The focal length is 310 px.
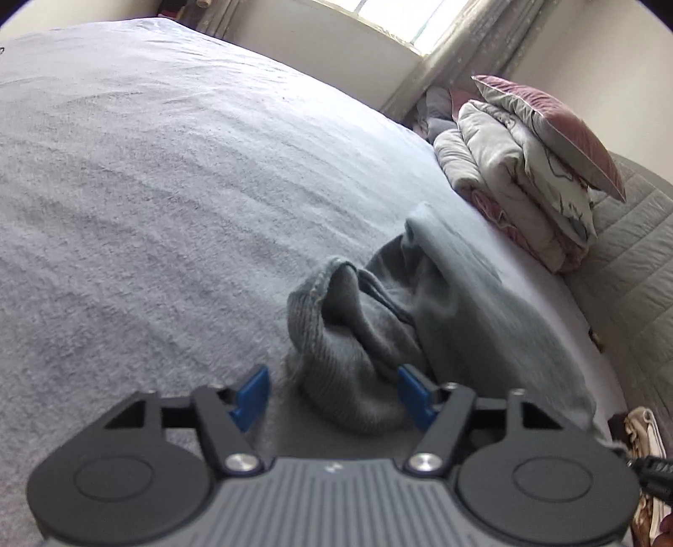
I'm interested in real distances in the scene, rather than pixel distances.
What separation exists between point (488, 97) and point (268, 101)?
893 millimetres

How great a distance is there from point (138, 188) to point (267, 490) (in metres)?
0.23

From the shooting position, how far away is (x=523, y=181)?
69.4 cm

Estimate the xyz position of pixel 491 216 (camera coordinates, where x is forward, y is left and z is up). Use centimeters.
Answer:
(78.7, -44.5, 22.5)

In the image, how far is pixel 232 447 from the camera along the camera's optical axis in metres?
0.07

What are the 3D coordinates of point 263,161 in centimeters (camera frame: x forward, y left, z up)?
(32.6, 8.0, 15.2)

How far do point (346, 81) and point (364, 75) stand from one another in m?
0.14

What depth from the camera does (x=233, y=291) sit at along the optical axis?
0.19 meters

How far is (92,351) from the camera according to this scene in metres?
0.12

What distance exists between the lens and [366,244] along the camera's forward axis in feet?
1.04

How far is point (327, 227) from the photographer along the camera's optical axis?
0.977 feet

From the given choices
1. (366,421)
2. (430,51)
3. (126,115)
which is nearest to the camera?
(366,421)

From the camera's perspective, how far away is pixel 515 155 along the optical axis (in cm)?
67.0

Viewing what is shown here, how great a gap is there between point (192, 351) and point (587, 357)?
0.77m

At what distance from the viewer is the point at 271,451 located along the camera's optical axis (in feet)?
0.44

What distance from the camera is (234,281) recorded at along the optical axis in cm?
19.3

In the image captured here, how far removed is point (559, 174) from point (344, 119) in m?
0.61

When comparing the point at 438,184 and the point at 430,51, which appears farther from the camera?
the point at 430,51

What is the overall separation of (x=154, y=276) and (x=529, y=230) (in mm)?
950

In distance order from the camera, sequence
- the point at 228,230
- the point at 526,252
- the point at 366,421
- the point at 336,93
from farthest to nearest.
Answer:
the point at 336,93
the point at 526,252
the point at 228,230
the point at 366,421

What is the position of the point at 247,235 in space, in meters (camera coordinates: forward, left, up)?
(0.229, 0.065, 0.046)

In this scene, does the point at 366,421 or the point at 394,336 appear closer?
the point at 366,421

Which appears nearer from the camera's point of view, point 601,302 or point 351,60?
point 601,302
